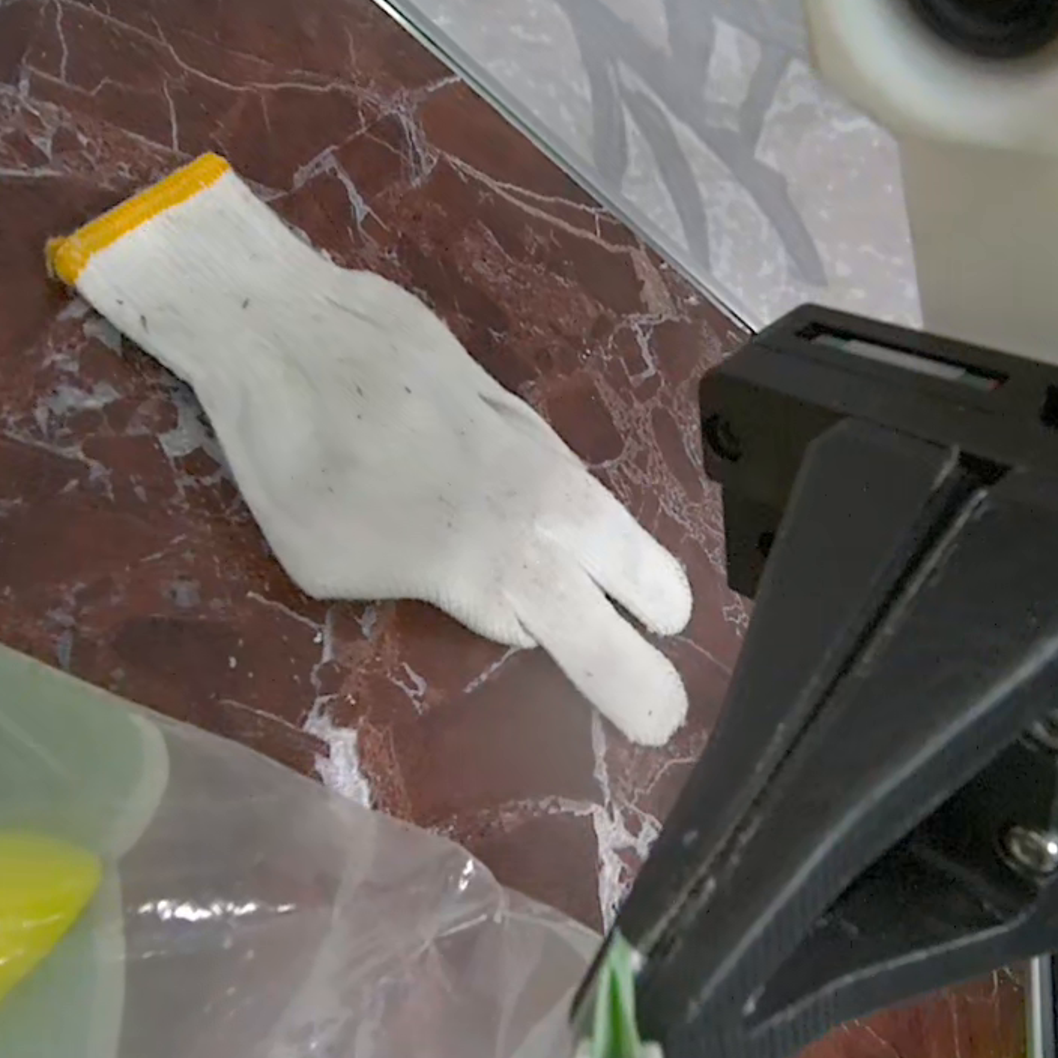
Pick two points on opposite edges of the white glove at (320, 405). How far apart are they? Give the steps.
Real size ≈ 21.3 cm
Edges: (116, 206), (667, 742)
Size in the image = √((667 − 116)² + (742 − 206)²) = 769 px
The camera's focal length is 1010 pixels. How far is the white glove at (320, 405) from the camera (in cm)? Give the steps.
Distance from the camera = focal length × real size / size in the image = 1010 × 21.3 / 769 = 28.0 cm
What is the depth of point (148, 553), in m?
0.248
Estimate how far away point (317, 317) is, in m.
0.297
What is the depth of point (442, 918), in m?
0.251
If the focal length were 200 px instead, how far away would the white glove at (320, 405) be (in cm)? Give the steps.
Distance from the camera = focal length × real size / size in the image = 200 × 21.3 / 769 = 5.5 cm
